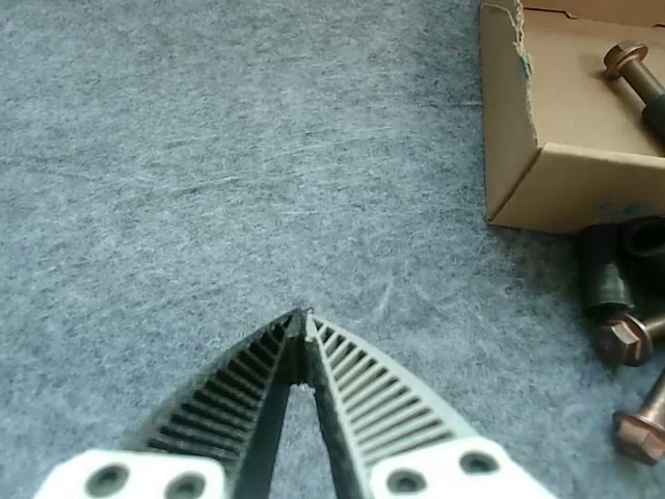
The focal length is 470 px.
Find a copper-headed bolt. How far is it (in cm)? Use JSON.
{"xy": [624, 340], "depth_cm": 17.0}
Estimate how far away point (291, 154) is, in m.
0.217
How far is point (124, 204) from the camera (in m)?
0.201
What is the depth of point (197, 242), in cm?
19.5
